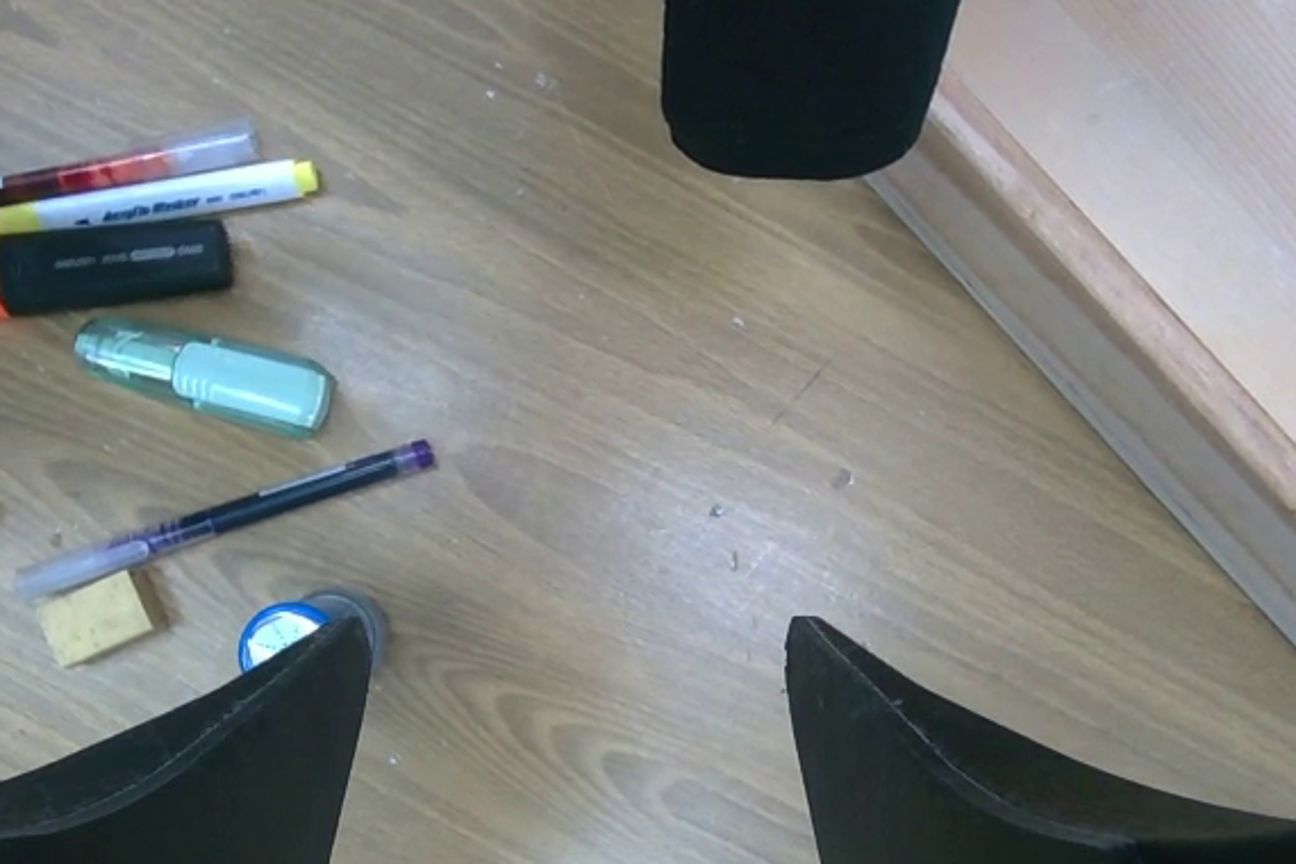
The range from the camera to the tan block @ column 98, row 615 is 29 centimetres.
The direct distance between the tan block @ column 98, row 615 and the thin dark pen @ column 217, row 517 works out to 5 centimetres.
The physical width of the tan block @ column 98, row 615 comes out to 2 centimetres.
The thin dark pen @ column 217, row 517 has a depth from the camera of 30 centimetres.
